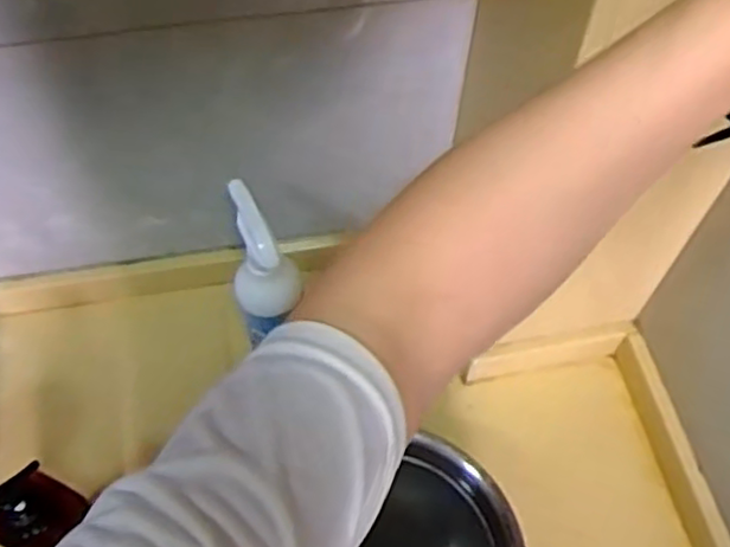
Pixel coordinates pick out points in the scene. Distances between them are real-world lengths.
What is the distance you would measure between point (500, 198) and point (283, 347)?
0.333 ft

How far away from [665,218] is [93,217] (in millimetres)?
614

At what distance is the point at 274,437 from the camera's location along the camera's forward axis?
0.280 metres

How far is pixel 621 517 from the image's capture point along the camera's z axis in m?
0.818

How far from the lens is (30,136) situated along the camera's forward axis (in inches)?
29.83

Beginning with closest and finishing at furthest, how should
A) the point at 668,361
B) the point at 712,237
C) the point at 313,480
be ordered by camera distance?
the point at 313,480, the point at 712,237, the point at 668,361

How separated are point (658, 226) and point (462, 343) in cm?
56.8

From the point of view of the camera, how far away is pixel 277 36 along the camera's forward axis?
73.0 cm

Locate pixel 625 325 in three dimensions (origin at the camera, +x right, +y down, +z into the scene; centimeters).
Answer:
(28.3, 5.6, 86.2)

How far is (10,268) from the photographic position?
2.818 feet

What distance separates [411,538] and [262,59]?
478 millimetres

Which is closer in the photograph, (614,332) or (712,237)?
(712,237)

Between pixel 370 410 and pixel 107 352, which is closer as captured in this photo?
pixel 370 410

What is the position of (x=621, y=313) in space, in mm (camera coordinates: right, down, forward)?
(279, 43, 860)

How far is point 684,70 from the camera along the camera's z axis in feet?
0.943

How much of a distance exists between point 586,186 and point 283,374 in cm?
13.8

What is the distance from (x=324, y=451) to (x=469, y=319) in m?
0.084

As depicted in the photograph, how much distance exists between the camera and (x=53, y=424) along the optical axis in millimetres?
863

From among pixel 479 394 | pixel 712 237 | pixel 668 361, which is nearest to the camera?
pixel 712 237

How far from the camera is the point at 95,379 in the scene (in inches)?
34.55

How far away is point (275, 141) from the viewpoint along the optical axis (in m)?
0.851

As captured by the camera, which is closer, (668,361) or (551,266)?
(551,266)

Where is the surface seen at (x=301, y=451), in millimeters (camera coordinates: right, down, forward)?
(-23, 64, 281)
